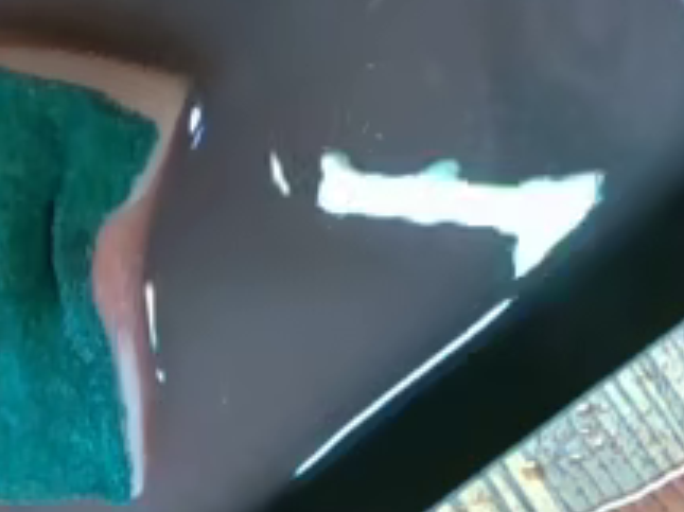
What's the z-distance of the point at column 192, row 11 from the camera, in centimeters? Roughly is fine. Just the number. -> 22
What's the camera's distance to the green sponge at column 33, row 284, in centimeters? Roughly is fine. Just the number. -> 20
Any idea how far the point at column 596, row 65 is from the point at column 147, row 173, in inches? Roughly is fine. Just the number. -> 4
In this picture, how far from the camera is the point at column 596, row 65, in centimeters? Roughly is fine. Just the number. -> 23
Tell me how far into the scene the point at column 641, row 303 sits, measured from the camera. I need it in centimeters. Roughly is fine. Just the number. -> 22
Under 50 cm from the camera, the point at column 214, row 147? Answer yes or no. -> Yes.
